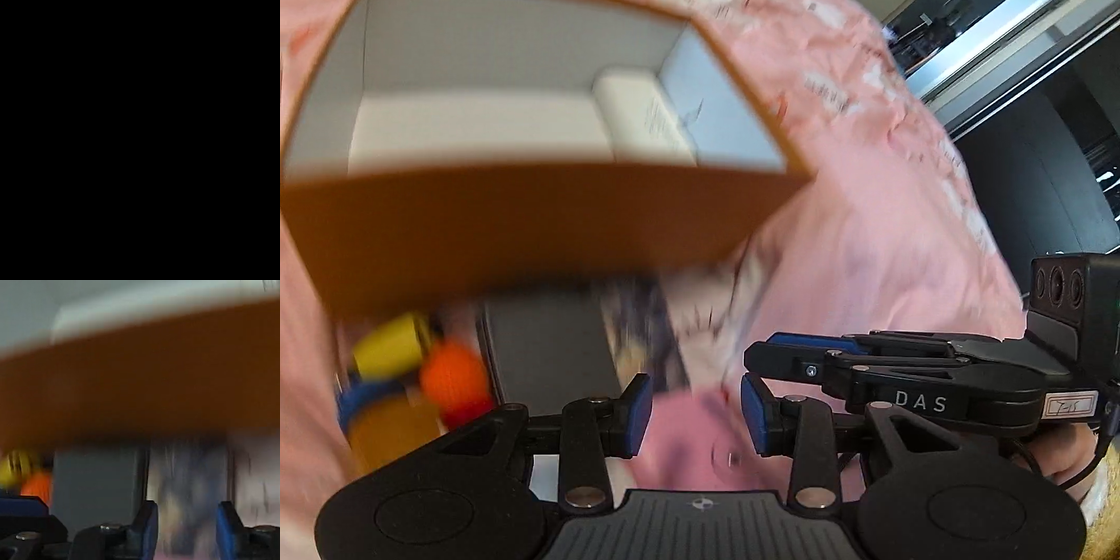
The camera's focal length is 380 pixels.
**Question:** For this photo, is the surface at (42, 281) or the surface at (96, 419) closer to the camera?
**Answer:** the surface at (96, 419)

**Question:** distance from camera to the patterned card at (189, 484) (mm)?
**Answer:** roughly 252 mm

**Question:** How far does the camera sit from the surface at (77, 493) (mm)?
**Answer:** roughly 269 mm

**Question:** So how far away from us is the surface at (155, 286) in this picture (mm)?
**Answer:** roughly 398 mm

